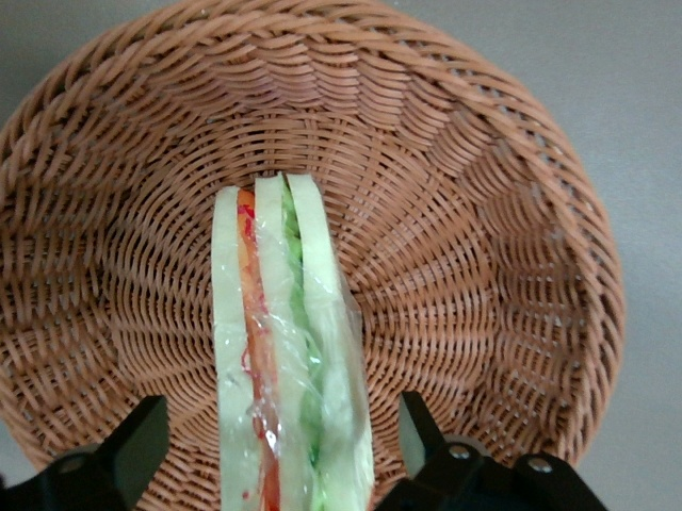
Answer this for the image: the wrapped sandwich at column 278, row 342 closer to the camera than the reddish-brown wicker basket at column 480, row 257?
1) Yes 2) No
1
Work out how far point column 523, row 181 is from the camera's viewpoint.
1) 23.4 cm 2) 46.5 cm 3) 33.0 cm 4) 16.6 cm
4
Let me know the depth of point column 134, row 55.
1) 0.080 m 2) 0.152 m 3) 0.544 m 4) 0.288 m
2
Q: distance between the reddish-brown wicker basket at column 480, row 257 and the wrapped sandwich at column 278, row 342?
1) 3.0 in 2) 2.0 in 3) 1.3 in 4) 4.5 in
4
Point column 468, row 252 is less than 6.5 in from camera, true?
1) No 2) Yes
1
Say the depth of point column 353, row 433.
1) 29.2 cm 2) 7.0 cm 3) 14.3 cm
3
